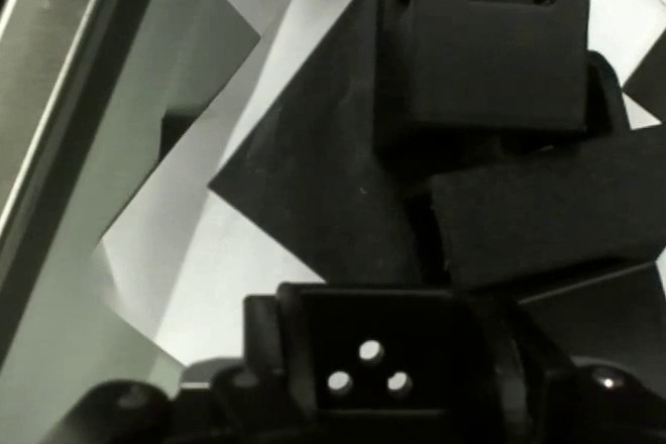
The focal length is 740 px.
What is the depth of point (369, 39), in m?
0.226
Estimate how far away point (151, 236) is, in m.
0.218
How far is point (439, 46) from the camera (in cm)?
18.4
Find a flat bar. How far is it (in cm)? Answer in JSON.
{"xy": [580, 199], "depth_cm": 19.3}
